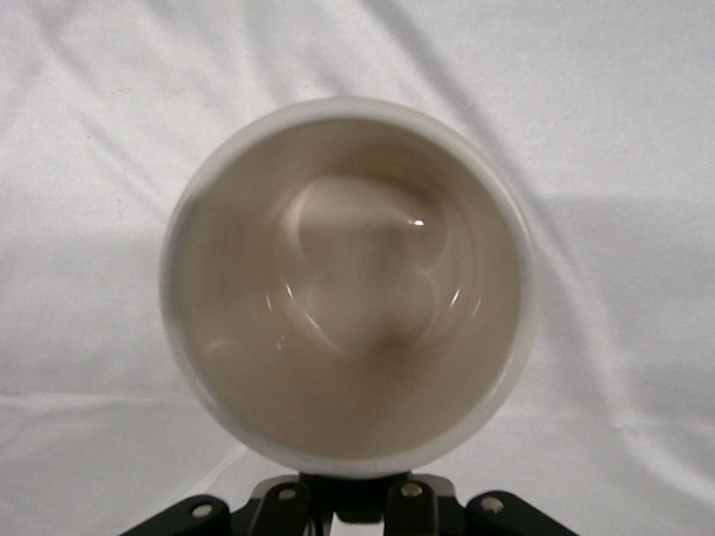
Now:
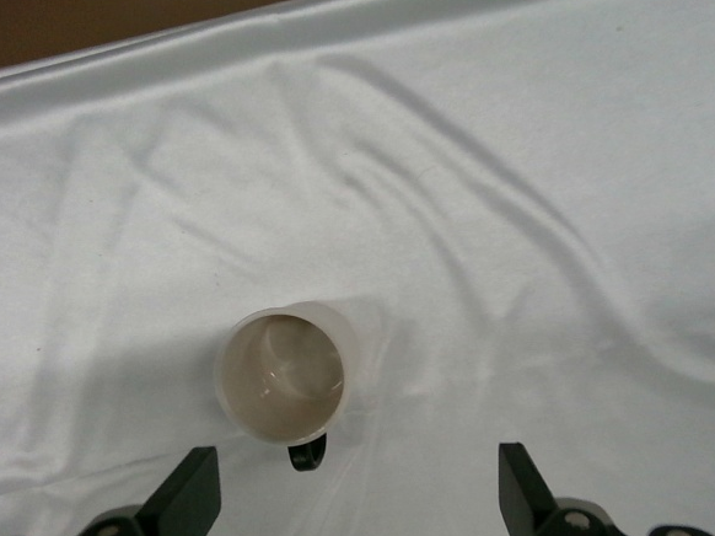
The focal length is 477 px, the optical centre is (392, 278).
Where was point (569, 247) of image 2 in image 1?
[560, 282]
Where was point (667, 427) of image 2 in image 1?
[616, 528]
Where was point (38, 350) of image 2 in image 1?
out of view
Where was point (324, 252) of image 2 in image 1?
hidden
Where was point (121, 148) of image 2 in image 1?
[28, 5]
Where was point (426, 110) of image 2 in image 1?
[424, 52]
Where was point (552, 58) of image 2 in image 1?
[613, 20]
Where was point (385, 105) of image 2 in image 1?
[372, 32]
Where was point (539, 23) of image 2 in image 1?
out of view
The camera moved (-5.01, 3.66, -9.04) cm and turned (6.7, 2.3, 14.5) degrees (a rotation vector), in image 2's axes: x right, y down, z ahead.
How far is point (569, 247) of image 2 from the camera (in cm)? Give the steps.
Same point in image 1: (560, 282)
Lens distortion: small
Without the rotation = (560, 282) rotated by (-6.7, -2.3, -14.5) degrees = (542, 298)
Parallax in y = 298 − 247 = 51 px
Pixels from centre = 298 − 278 = 20 px
Depth = (focal length × move down − pixels from centre × move ahead) / parallax = (477 × 3.66 − 20 × (-9.04)) / 51 = (1745.82 − (-180.8)) / 51 = 1926.62 / 51 = 37.8 cm
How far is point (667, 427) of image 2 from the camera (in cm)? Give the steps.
Same point in image 1: (616, 528)
Lens distortion: small
Without the rotation = (616, 528) rotated by (-6.7, -2.3, -14.5) degrees = (671, 530)
Parallax in y = 530 − 427 = 103 px
Pixels from centre = 530 − 278 = 252 px
Depth = (focal length × move down − pixels from centre × move ahead) / parallax = (477 × 3.66 − 252 × (-9.04)) / 103 = (1745.82 − (-2278.08)) / 103 = 4023.9 / 103 = 39.1 cm
